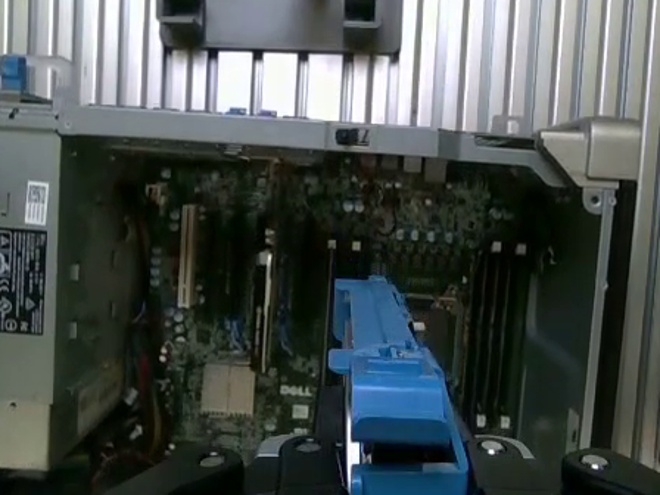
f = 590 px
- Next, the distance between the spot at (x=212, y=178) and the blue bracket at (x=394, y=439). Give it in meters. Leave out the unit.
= 0.407
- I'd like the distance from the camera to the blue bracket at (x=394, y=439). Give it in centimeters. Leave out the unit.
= 11.5
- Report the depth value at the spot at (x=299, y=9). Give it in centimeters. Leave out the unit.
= 49.4
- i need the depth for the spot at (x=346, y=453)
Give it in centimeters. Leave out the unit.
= 12.0
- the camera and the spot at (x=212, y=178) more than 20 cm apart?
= yes
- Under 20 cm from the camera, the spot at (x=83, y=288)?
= no
